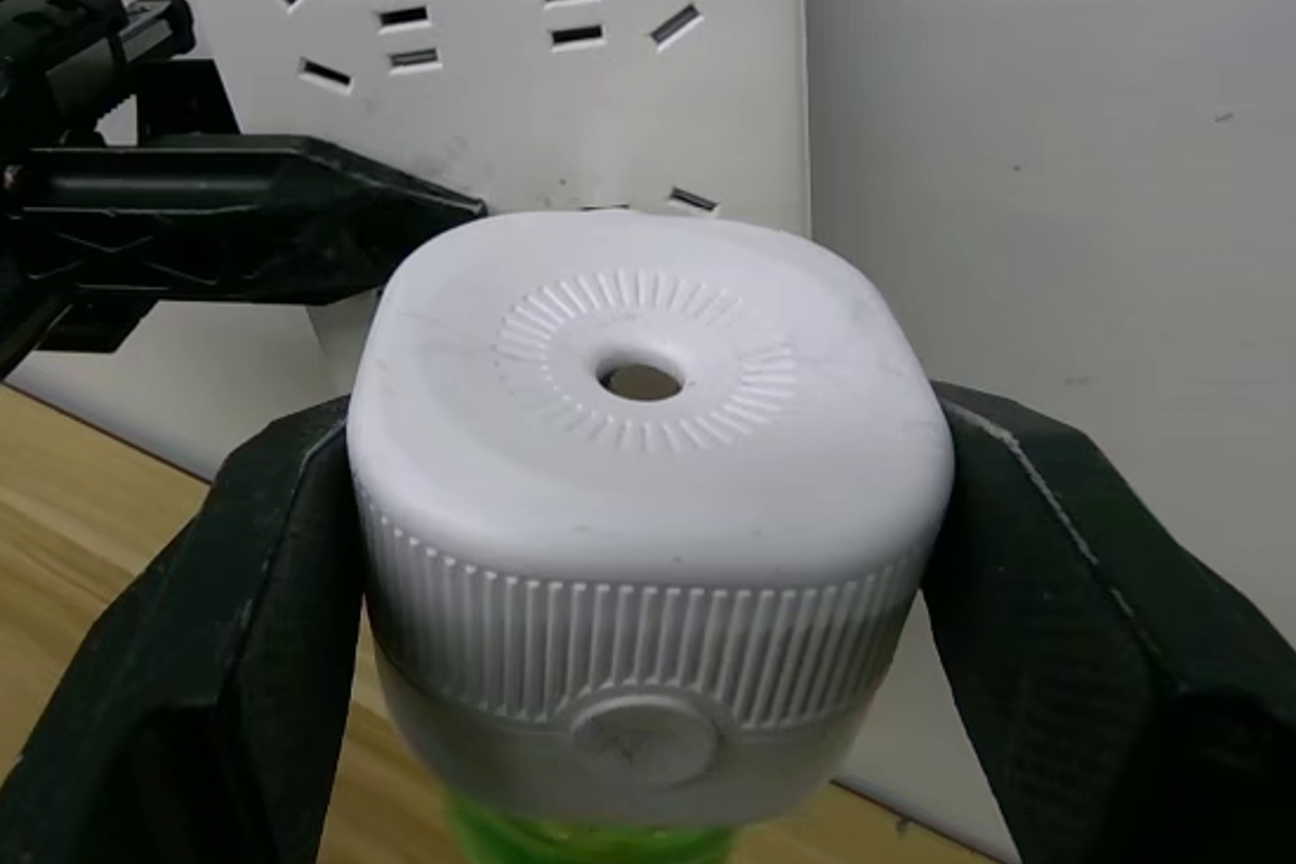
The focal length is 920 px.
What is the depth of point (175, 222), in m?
0.132
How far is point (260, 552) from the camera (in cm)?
6.8
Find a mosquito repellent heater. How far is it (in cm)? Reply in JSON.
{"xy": [651, 462], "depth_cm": 7.6}
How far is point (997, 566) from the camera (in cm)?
7.6
